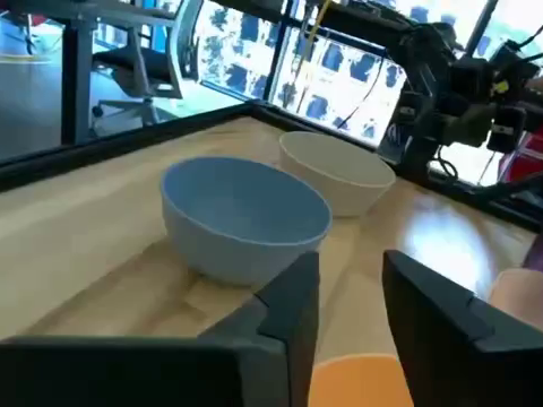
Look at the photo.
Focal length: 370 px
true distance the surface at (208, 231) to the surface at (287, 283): 18.5 cm
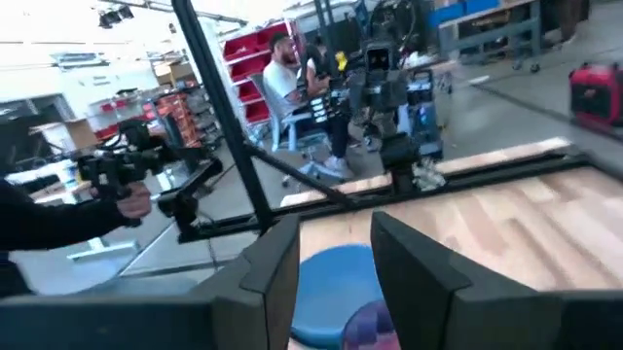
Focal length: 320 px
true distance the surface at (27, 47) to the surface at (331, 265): 551.8 cm
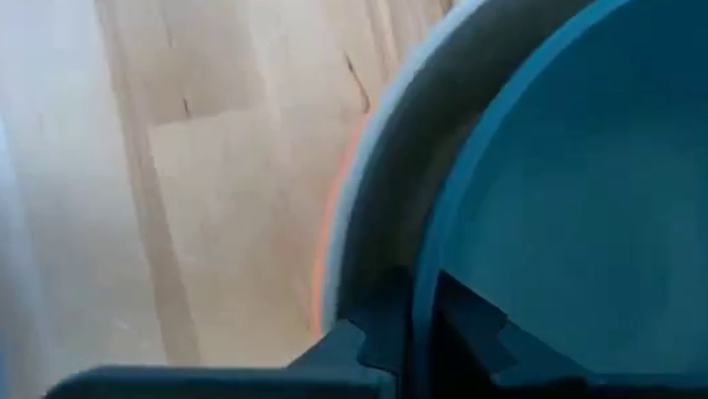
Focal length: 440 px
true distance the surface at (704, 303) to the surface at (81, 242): 20.8 cm
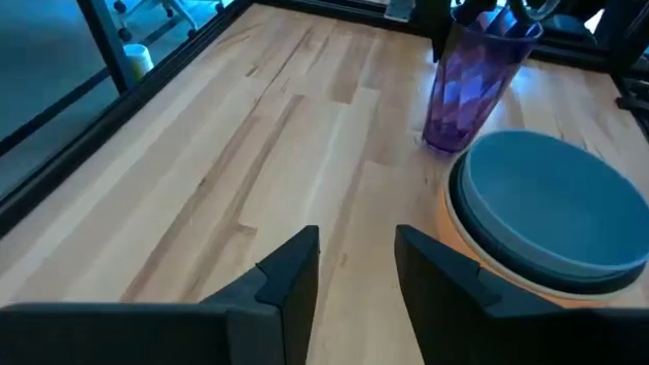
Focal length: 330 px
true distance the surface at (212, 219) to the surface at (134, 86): 25.4 cm
